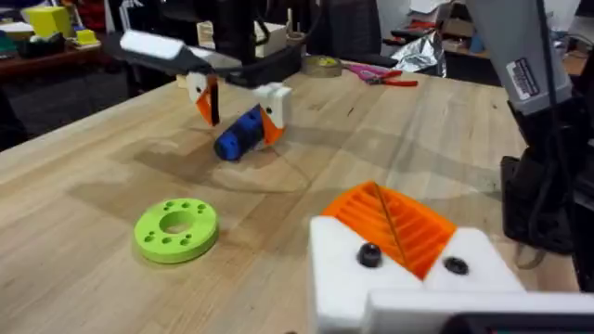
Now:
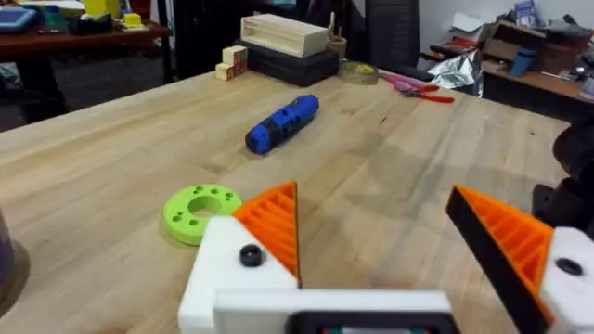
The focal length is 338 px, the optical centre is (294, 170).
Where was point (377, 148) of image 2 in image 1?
[347, 140]
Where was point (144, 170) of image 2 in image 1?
[110, 192]
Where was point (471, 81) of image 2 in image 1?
[434, 61]
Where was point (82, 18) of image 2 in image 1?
[31, 40]
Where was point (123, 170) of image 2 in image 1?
[89, 195]
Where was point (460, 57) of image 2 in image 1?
[421, 40]
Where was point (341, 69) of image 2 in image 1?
[304, 64]
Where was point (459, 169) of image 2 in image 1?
[429, 150]
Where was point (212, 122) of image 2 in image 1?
[177, 133]
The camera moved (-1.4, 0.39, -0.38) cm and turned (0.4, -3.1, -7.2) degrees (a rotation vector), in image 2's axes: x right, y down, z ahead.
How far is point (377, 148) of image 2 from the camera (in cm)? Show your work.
In image 1: (347, 140)
Lens distortion: small
Corrected for the turn = (347, 140) rotated by (-0.4, 3.1, 7.2) degrees = (369, 150)
Parallax in x = 369 - 377 = -8 px, too small to triangulate
Depth by eye ~ 58.7 cm
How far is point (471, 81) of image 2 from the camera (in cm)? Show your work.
In image 1: (434, 61)
Lens distortion: small
Corrected for the turn = (434, 61) rotated by (-0.4, 3.1, 7.2) degrees = (468, 81)
Parallax in x = 468 - 471 = -3 px, too small to triangulate
Depth by eye ~ 148.5 cm
